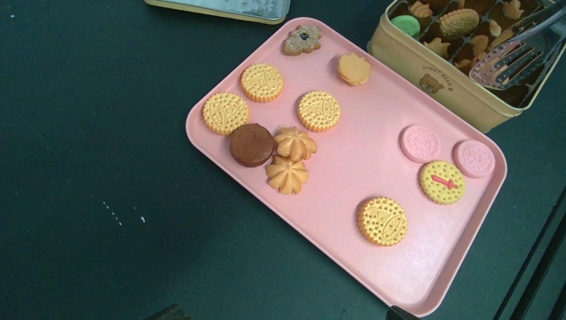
Q: What is the camera-frame offset (left/right, up/down, forward/back) of the cookie tin at (486, 107) relative to the beige tin at (396, 49)?
a. left by 3.5 inches, down by 2.7 inches, back by 0.9 inches
b. right by 3.5 inches, down by 2.7 inches, back by 0.9 inches
c. left by 3.5 inches, up by 2.7 inches, back by 0.9 inches
d. right by 3.5 inches, up by 2.7 inches, back by 0.9 inches
A: b
Q: With the pink tray at (360, 168) as reference, select right or left: where is the cookie tin at (486, 107) in the image?
a. right
b. left
A: a
Q: Toward the beige tin at (396, 49), does the pink tray at (360, 168) need to move up or down in the image?
a. up
b. down
A: a
